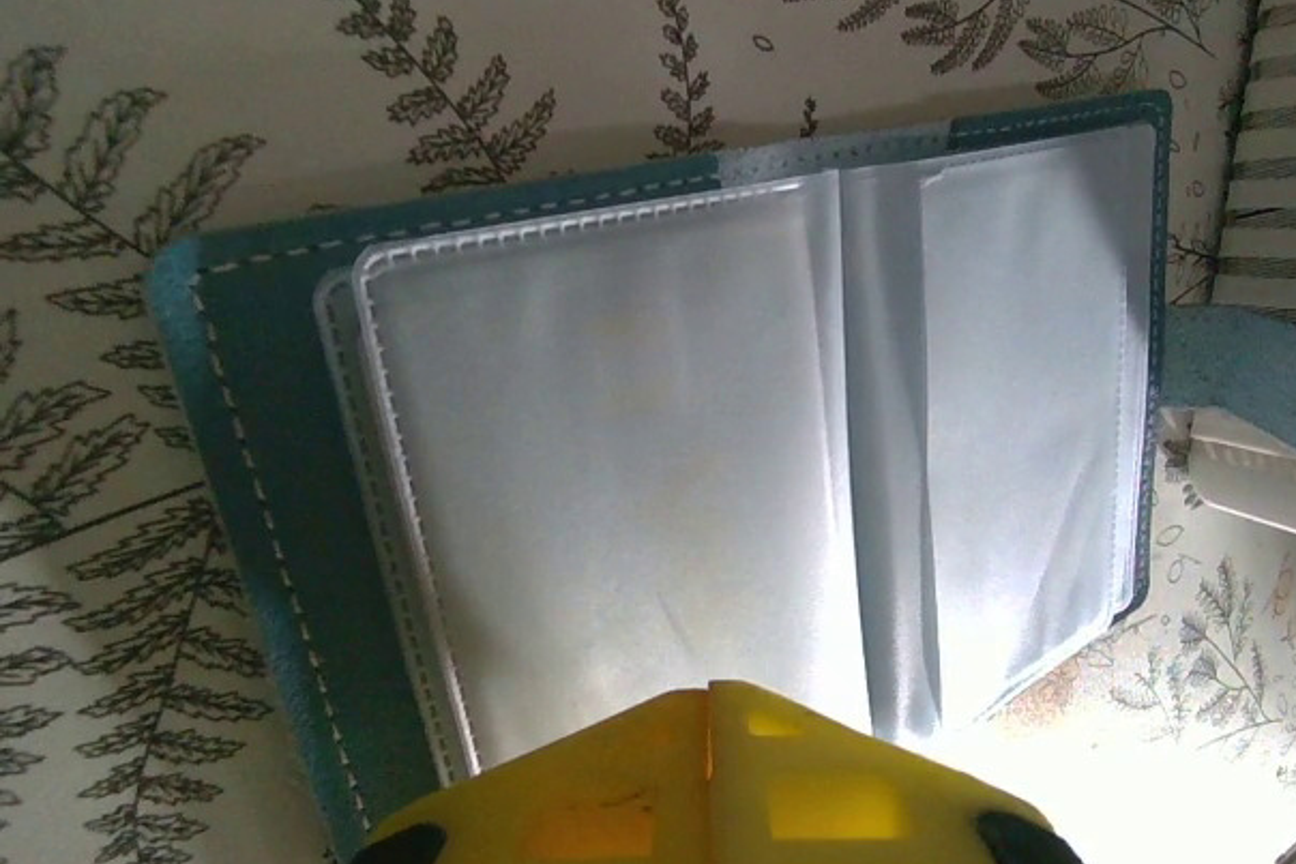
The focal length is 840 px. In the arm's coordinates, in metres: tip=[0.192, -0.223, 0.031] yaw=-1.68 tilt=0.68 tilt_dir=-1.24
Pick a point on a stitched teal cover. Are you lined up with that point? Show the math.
Stitched teal cover: at (230, 292)
Spot straight below the gripper: (667, 697)
Offset right in the image ≈ -0.042 m
Offset up in the image ≈ 0.050 m
Image right, in the arm's axes = (cos(yaw), sin(yaw)) = (cos(-1.68), sin(-1.68)) = (-0.109, -0.994)
Image up, in the arm's axes = (-sin(yaw), cos(yaw)) = (0.994, -0.109)
Move = offset right × image right + offset up × image up = -0.042 × (-0.109, -0.994) + 0.050 × (0.994, -0.109) = (0.054, 0.036) m
New position = tip + move = (0.192, -0.223) + (0.054, 0.036) = (0.246, -0.187) m
Distance to move = √(0.054² + 0.036²) = 0.065 m
Lined up (within 0.02 m)? 0.065 ≥ 0.02, so no
